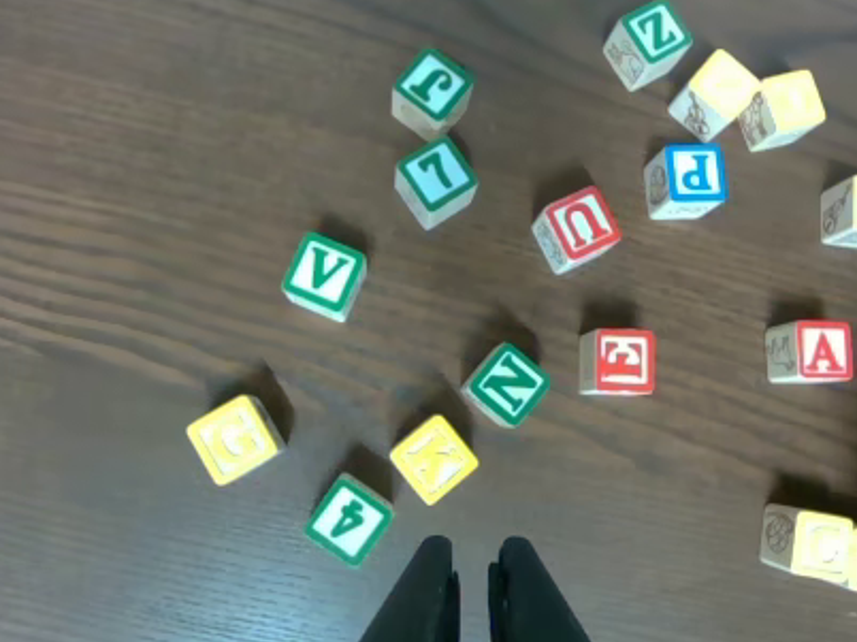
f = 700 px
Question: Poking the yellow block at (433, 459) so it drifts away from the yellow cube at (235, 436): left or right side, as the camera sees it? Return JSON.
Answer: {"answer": "left"}

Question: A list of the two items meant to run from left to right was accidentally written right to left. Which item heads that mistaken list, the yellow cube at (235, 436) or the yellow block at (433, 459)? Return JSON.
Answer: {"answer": "the yellow block"}

